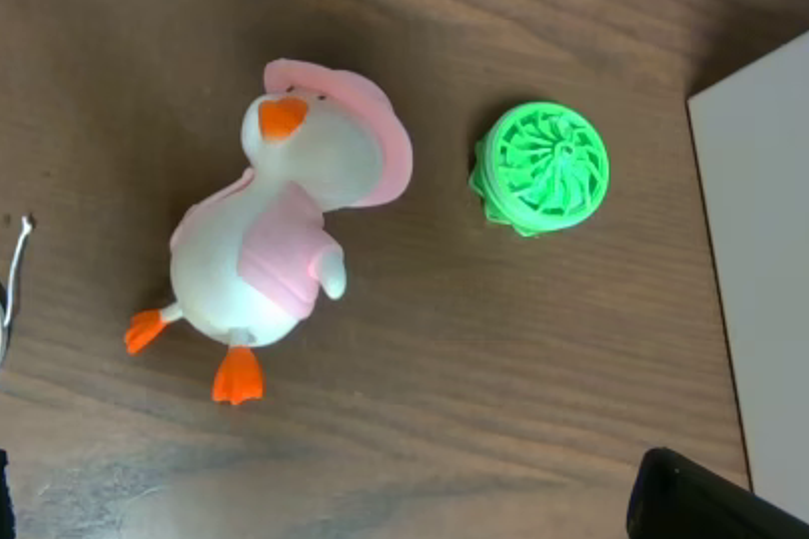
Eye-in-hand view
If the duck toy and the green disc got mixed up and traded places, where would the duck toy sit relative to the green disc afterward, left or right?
Right

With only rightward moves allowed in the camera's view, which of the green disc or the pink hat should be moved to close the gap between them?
The pink hat

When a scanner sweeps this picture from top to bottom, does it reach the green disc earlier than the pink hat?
No

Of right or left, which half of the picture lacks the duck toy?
Right

